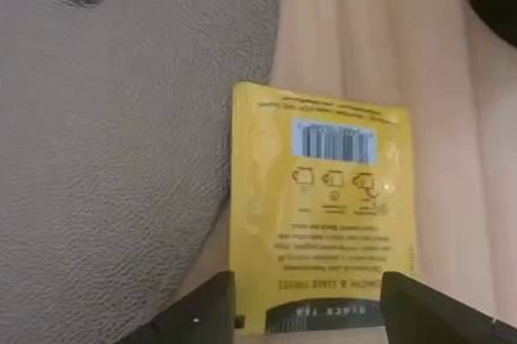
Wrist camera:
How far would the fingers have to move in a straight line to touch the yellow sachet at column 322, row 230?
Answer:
Around 20 mm, I'd say.
